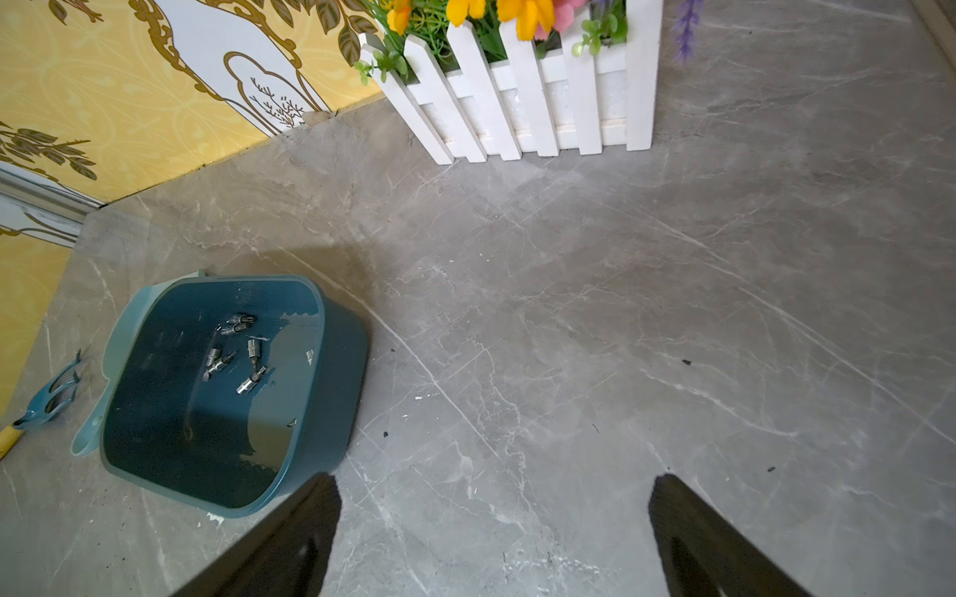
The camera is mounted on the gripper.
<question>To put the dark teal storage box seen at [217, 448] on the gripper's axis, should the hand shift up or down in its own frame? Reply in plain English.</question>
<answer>Shift down.</answer>
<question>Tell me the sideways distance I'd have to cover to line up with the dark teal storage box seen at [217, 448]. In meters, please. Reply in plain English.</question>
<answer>Close to 0.273 meters left.</answer>
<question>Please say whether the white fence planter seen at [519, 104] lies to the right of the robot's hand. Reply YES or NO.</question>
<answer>YES</answer>
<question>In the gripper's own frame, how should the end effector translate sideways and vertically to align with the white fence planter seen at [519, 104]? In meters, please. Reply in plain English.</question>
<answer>It's 0.022 meters right and 0.097 meters up.</answer>
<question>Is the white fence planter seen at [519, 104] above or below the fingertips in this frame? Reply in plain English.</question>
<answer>The white fence planter seen at [519, 104] appears above the fingertips in the frame.</answer>
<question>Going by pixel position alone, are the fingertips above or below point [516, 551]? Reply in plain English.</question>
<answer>In the shot, the fingertips are above point [516, 551].</answer>
